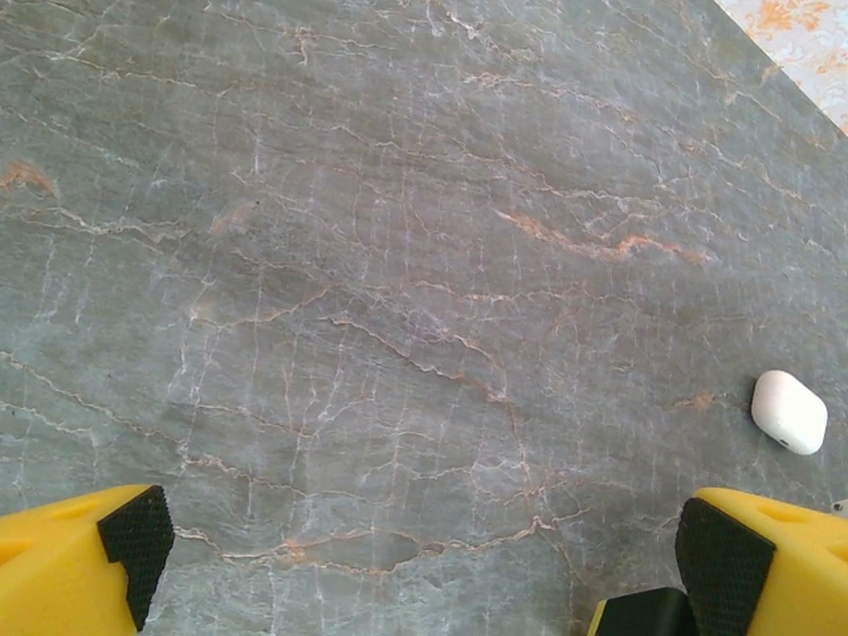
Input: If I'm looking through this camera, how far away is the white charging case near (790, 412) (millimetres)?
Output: I'd estimate 343 mm.
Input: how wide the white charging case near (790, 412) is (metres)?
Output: Looks like 0.061 m.
